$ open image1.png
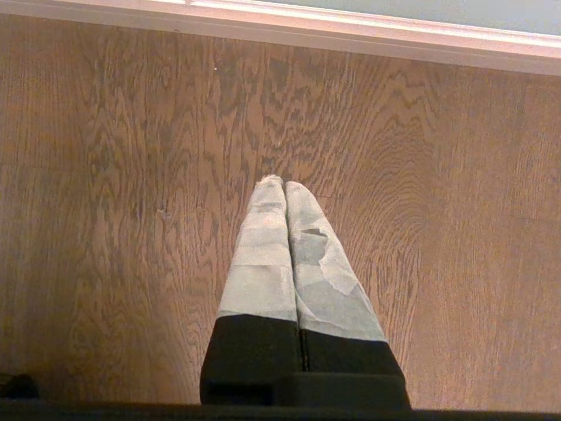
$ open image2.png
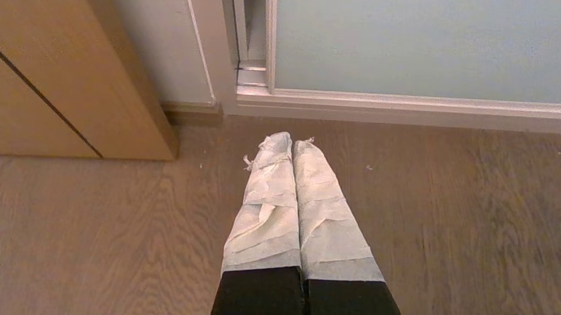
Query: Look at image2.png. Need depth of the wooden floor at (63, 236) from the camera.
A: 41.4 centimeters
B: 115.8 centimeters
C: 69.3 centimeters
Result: C
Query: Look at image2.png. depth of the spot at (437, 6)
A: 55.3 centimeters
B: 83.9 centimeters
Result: A
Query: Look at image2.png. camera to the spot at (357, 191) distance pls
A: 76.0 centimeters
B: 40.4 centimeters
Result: A
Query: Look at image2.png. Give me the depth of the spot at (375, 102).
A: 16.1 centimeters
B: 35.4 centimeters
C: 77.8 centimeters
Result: C
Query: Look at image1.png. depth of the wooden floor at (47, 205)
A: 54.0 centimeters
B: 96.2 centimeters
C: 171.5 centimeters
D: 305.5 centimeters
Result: A
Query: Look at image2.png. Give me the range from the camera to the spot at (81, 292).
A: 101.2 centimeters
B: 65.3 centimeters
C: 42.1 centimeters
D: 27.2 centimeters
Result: B
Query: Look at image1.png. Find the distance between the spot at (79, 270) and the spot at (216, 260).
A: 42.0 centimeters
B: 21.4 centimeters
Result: B
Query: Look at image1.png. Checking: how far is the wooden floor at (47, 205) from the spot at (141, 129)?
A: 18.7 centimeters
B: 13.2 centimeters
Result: A
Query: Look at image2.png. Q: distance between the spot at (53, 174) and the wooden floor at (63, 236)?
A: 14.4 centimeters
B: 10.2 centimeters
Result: A
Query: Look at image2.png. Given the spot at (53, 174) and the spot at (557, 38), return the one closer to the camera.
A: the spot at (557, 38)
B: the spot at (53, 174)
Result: A
